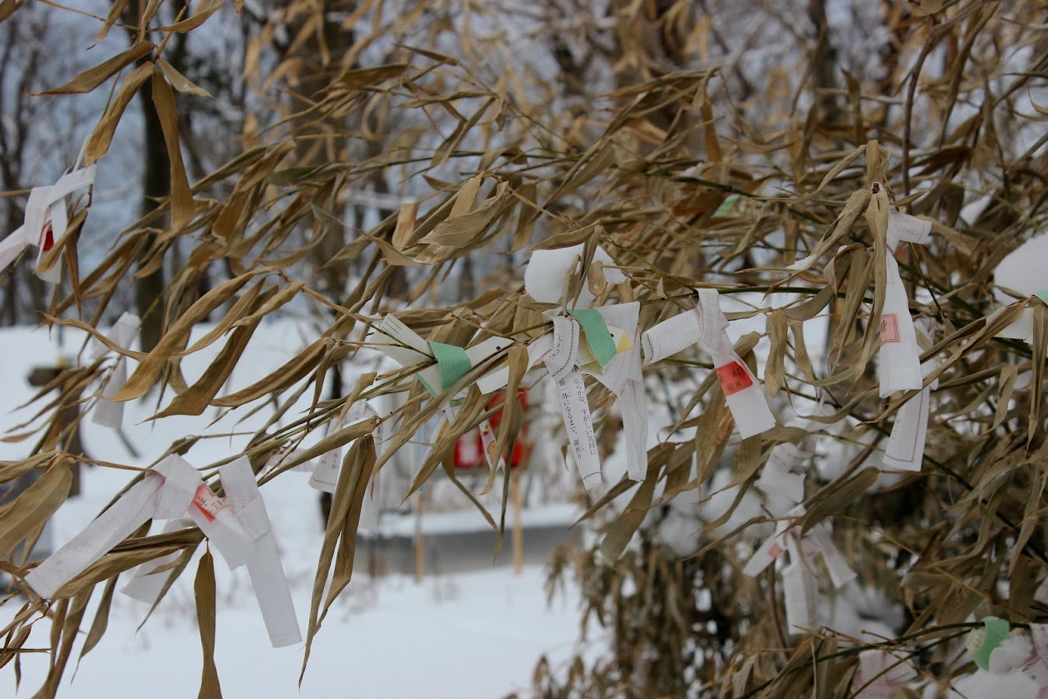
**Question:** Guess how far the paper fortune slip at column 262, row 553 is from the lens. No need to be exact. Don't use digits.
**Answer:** Sixty-seven centimetres.

